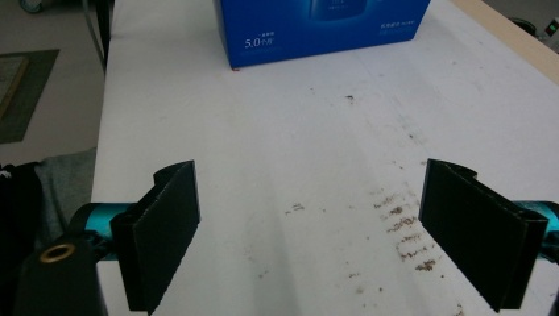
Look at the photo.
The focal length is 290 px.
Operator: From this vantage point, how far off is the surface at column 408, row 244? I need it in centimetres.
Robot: Roughly 21.8 cm
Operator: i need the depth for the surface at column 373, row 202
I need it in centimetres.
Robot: Roughly 23.8 cm
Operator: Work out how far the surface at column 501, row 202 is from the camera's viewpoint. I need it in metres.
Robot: Roughly 0.070 m
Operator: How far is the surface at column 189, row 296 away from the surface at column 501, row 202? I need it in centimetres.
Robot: Roughly 19.0 cm
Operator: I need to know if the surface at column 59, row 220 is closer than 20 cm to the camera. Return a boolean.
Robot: False
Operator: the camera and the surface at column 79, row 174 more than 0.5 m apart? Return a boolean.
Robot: False
